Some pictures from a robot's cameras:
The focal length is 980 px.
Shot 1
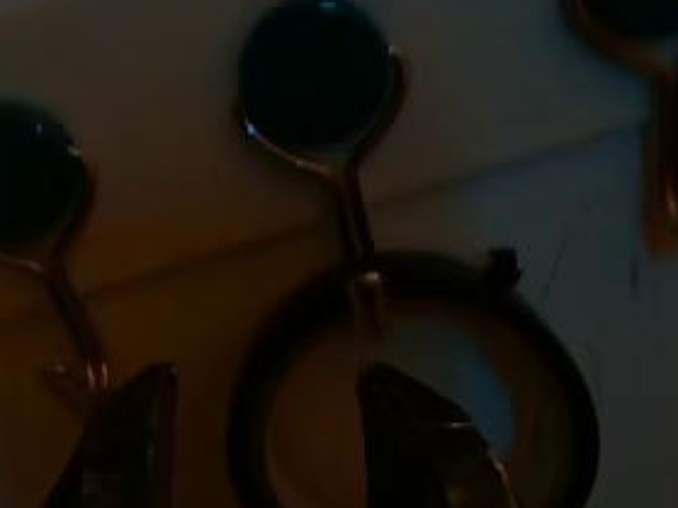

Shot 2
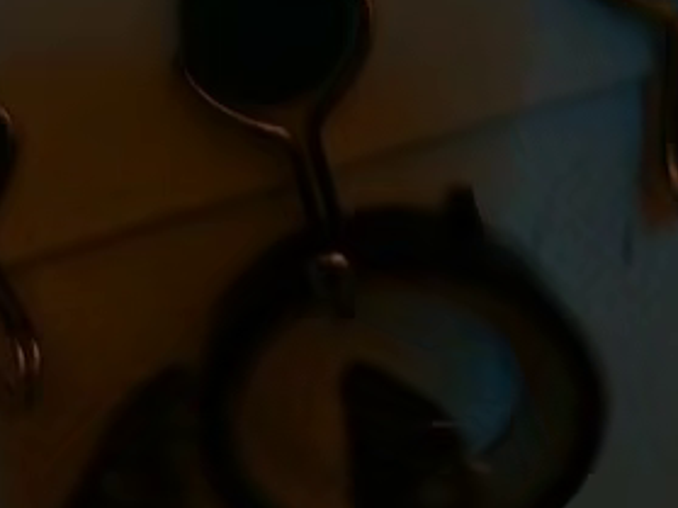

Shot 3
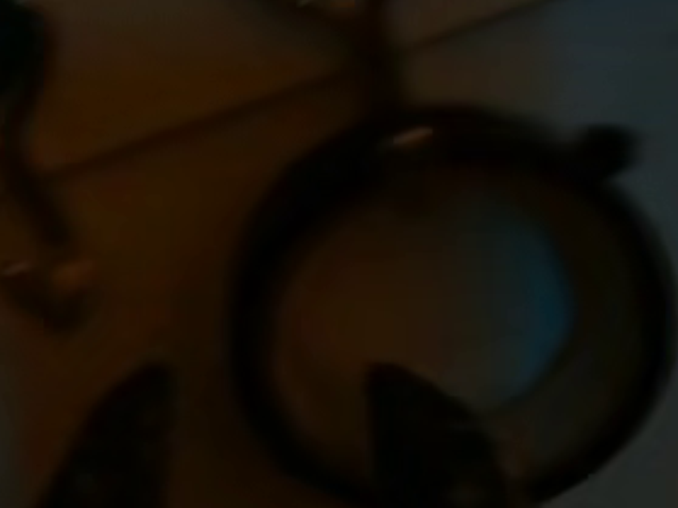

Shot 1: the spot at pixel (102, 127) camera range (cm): 12.1
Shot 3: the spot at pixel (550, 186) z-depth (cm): 10.8
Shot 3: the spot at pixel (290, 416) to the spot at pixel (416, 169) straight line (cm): 3.2
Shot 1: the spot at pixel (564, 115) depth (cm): 12.6
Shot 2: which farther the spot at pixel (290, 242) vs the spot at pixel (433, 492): spot at pixel (290, 242)
